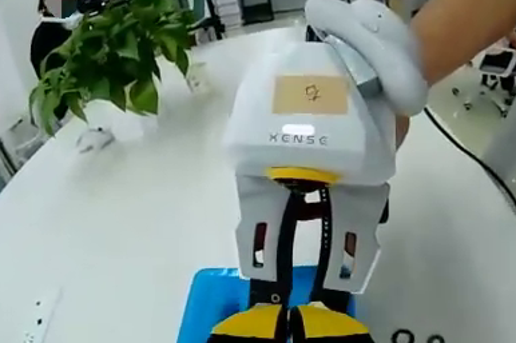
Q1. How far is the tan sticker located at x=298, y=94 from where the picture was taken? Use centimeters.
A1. 9.5 centimeters

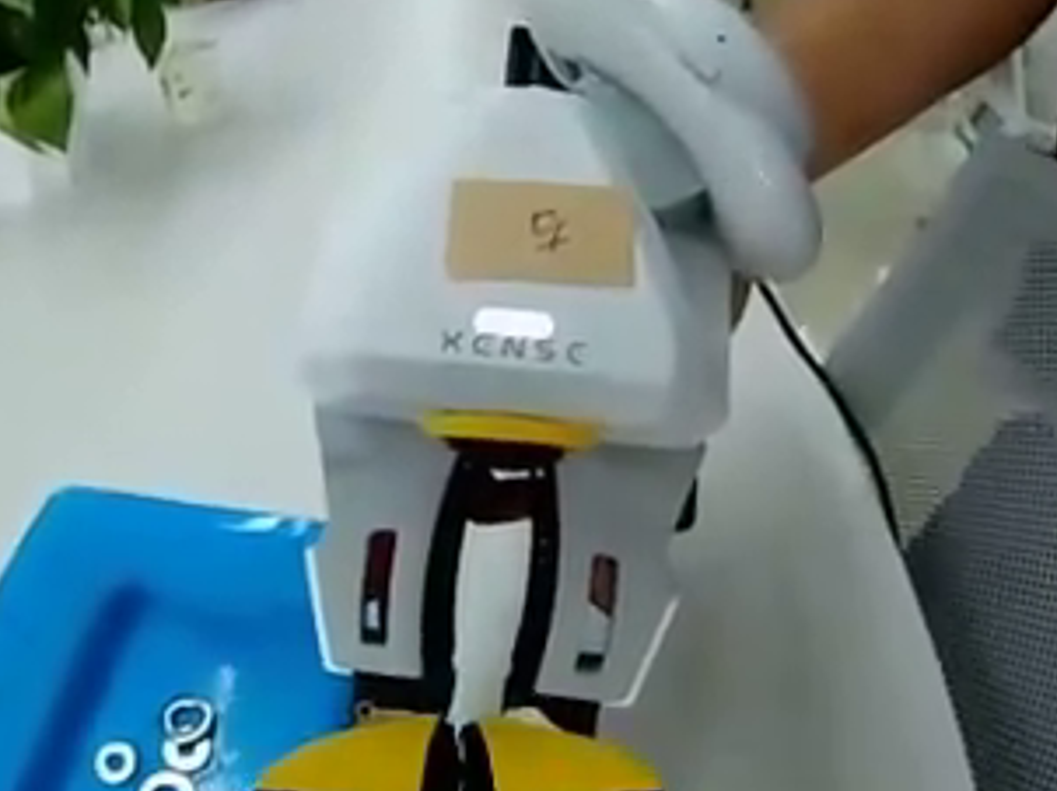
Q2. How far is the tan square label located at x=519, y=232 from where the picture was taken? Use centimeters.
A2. 10.2 centimeters

